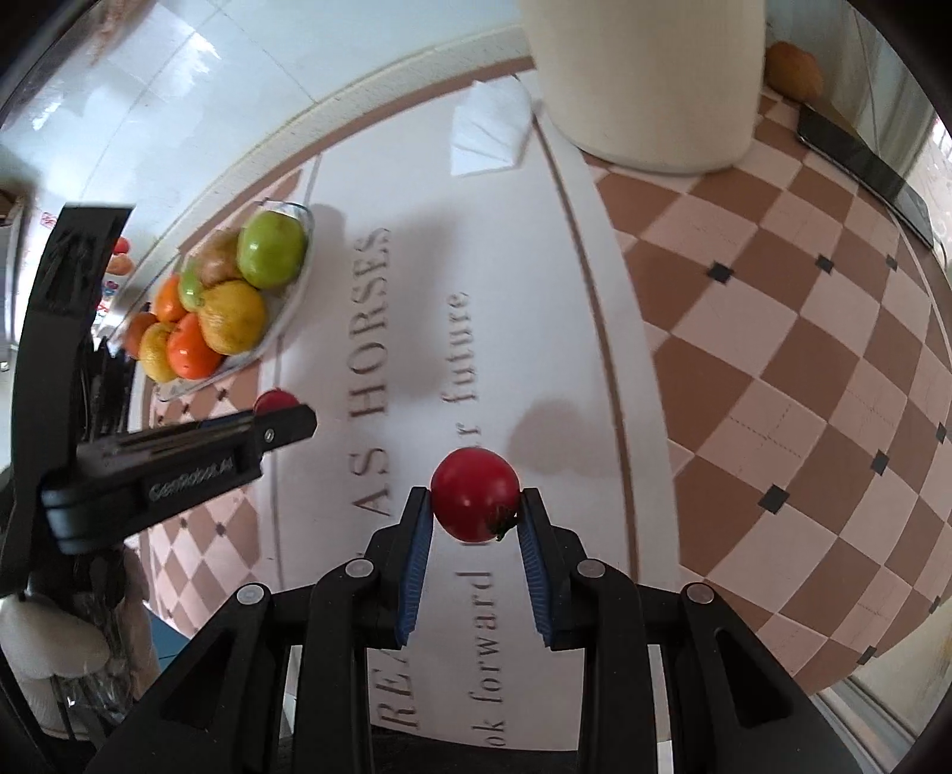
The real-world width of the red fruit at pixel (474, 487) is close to 2.7 centimetres.
